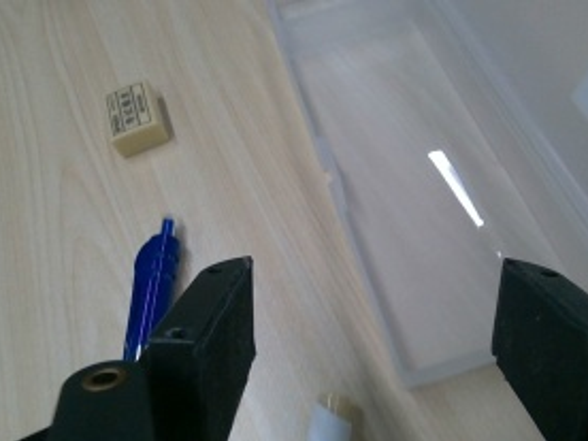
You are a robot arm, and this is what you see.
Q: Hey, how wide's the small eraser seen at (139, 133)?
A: It measures about 2.1cm.
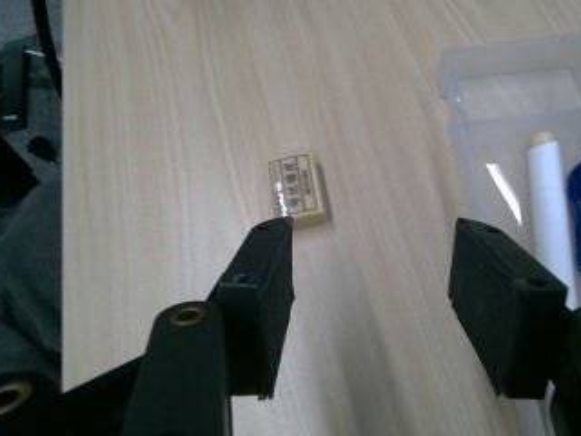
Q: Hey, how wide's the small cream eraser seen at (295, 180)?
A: It measures about 2.1cm.
